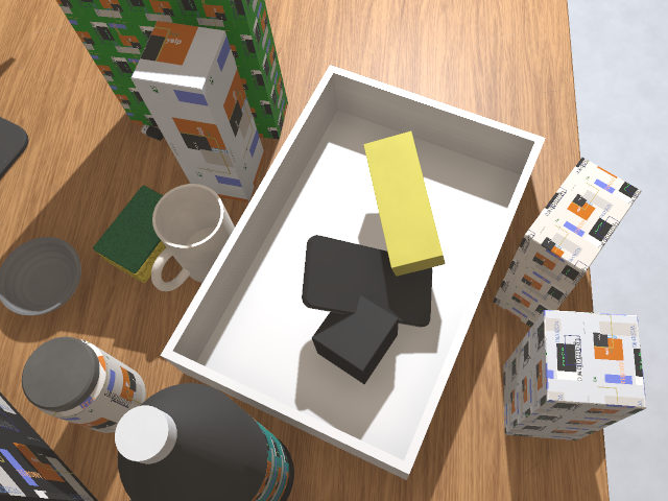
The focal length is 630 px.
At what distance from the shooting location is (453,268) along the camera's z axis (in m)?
0.71

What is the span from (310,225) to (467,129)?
8.29 inches

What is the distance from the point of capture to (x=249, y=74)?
686mm

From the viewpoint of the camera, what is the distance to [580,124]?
1.53 meters

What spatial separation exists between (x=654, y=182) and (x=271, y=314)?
112.8cm

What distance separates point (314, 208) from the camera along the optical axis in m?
0.75

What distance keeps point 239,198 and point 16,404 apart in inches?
12.94

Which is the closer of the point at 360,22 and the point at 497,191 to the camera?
the point at 497,191

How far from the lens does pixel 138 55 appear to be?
2.262 ft

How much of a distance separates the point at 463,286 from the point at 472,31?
1.197ft

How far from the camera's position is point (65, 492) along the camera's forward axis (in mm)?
586

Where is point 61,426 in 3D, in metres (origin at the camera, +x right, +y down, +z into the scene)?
(-0.286, 0.185, 0.672)

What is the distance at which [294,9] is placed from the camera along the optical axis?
0.88 m

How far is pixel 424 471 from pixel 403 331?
0.471 ft

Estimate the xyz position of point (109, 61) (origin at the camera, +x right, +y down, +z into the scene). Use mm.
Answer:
(-248, -209, 707)

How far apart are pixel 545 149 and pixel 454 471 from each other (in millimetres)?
392

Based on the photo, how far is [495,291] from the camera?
0.69m

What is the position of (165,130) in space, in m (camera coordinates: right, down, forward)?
(-0.172, -0.122, 0.652)

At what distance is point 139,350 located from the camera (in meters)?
0.70
